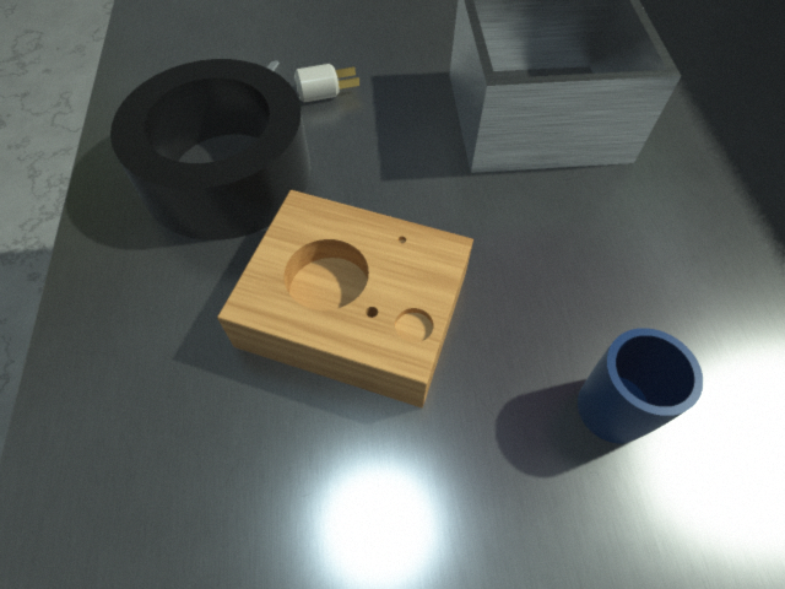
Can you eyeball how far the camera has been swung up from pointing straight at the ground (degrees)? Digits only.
31
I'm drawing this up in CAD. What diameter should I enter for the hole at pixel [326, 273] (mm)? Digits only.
46
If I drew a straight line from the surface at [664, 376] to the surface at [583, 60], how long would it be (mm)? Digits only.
271
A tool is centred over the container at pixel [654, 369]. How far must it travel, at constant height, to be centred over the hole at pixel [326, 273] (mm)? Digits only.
166
